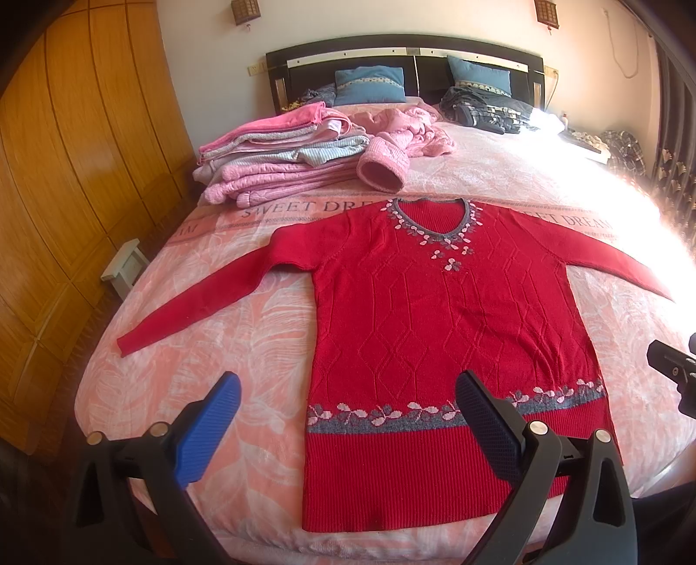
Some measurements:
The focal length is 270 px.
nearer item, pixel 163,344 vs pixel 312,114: pixel 163,344
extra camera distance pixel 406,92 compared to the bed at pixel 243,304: 0.892 metres
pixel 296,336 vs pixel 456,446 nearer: pixel 456,446
